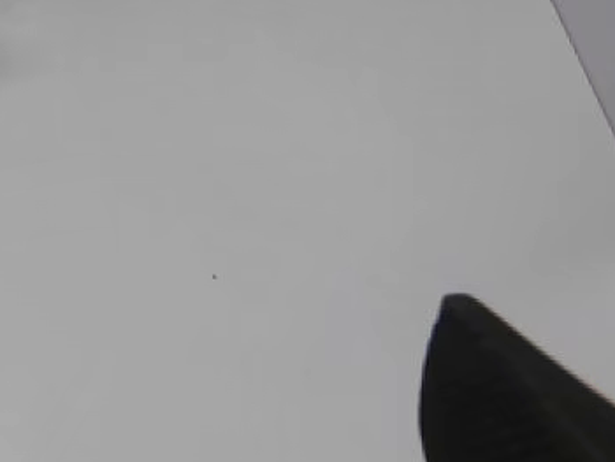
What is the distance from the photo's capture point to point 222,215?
403 mm

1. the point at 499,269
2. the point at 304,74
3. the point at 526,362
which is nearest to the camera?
the point at 526,362

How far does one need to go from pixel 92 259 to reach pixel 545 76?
273mm

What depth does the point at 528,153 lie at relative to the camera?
17.99 inches

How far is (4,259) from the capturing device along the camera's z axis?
370 millimetres

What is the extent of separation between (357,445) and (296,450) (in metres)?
0.025

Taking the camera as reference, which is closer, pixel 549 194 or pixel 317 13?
pixel 549 194

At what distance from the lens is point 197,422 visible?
1.120 ft

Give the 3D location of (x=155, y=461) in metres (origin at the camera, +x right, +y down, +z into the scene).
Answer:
(-0.058, 0.088, 0.329)

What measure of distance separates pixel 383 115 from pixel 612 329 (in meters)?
0.151

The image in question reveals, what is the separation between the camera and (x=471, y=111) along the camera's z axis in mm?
470

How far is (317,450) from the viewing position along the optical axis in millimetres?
343

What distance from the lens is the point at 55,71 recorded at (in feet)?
1.451

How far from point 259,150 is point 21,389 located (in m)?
0.166

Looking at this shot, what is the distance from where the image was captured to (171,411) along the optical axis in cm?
34.2

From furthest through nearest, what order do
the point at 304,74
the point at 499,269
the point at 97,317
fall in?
the point at 304,74 → the point at 499,269 → the point at 97,317

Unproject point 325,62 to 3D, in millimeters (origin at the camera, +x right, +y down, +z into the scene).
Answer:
(10, -93, 477)

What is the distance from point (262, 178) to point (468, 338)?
31.8 centimetres

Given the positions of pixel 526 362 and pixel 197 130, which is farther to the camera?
pixel 197 130

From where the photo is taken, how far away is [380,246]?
40.7 centimetres

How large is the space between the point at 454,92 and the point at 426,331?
0.153m

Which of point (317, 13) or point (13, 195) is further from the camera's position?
point (317, 13)

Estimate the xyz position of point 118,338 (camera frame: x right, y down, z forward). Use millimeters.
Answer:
(-79, 45, 357)
